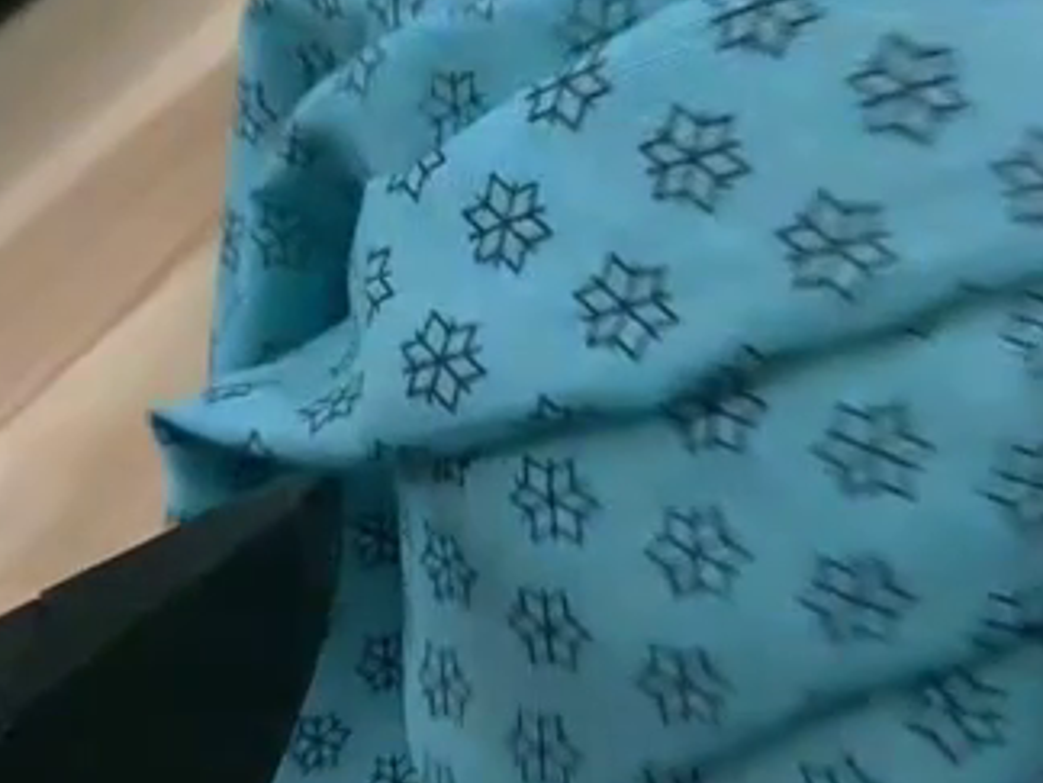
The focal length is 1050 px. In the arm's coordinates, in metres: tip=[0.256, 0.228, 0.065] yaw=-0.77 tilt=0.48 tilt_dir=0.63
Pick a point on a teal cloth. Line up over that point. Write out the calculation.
Teal cloth: pixel (806, 385)
Spot straight below the gripper: (717, 507)
Offset right in the image ≈ 0.005 m
Offset up in the image ≈ 0.012 m
Image right, in the arm's axes = (cos(yaw), sin(yaw)) = (cos(-0.77), sin(-0.77)) = (0.718, -0.696)
Image up, in the arm's axes = (-sin(yaw), cos(yaw)) = (0.696, 0.718)
Move = offset right · image right + offset up · image up = 0.005 · (0.718, -0.696) + 0.012 · (0.696, 0.718) = (0.012, 0.005) m
New position = tip + move = (0.256, 0.228) + (0.012, 0.005) = (0.268, 0.233) m
Distance to move = √(0.012² + 0.005²) = 0.013 m
Already lined up (within 0.02 m)? 0.013 < 0.02, so yes
